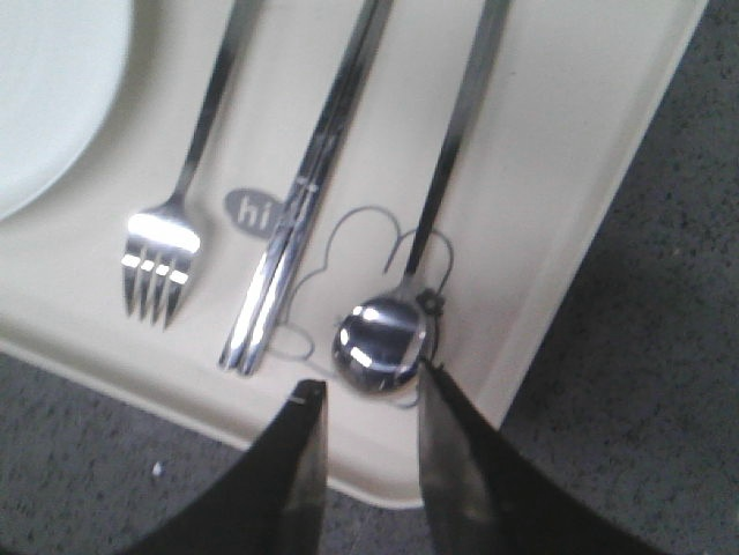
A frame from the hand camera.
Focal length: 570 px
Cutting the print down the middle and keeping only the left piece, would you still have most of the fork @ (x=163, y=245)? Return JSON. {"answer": "yes"}
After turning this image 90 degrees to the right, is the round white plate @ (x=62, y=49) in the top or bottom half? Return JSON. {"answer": "top"}
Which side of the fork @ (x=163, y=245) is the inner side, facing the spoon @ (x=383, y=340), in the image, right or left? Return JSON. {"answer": "right"}
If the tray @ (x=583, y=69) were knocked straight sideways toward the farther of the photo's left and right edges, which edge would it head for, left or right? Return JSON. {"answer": "left"}
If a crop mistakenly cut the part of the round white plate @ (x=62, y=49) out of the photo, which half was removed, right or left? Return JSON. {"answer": "left"}
